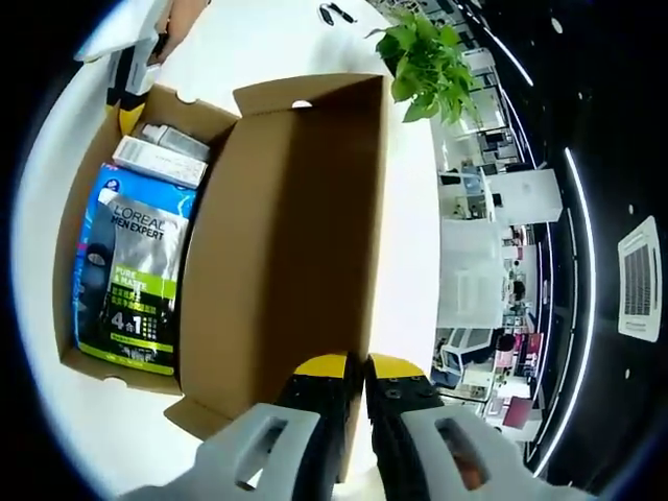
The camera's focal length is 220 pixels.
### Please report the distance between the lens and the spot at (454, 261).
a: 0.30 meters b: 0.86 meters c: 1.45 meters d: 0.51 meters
b

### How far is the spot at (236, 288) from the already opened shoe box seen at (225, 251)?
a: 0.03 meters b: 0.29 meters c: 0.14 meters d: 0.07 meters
a

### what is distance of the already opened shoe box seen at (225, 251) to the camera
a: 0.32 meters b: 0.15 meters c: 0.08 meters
b

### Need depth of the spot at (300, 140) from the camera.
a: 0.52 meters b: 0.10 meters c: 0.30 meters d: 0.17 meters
d

